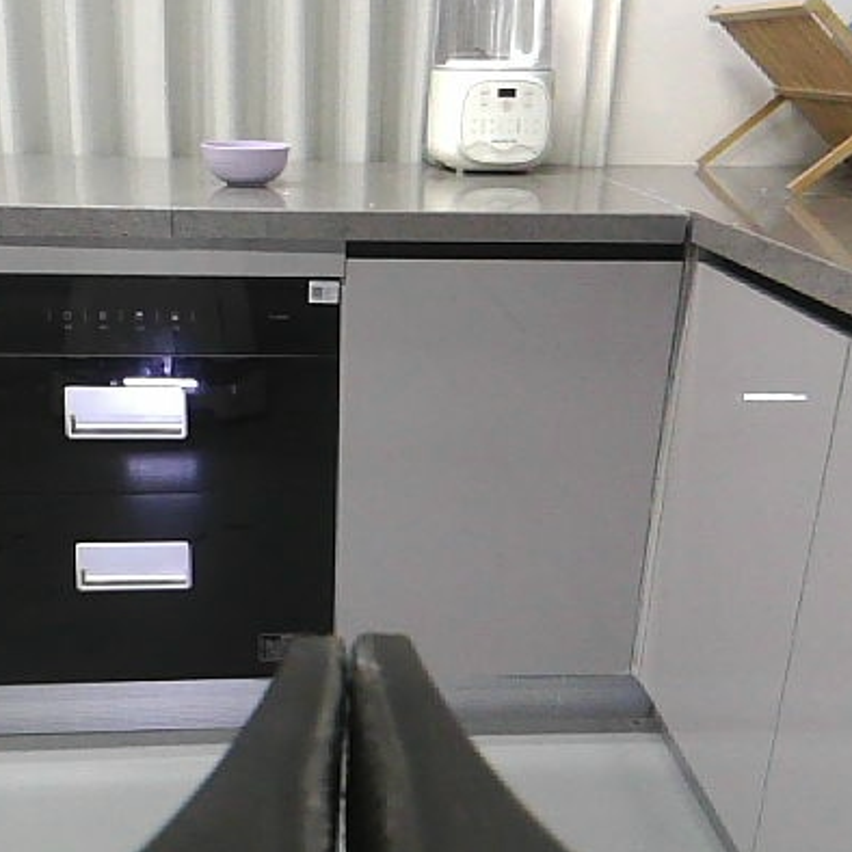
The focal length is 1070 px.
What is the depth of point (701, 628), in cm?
141.1
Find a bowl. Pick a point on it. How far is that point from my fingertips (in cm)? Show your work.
Where the fingertips would meet: pixel (353, 713), depth ~ 12.0 cm
Bowl: pixel (245, 165), depth ~ 155.2 cm
Forward = object depth - fingertip depth = 155.2 - 12.0 = 143.2 cm
Right of the fingertips ~ -15.5 cm
Down from the fingertips ~ -43.6 cm
Distance = sqrt(forward**2 + right**2 + down**2) = sqrt(143.2**2 + (-15.5)**2 + (-43.6)**2) = 150.5 cm
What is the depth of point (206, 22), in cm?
191.8
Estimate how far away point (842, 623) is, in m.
1.053
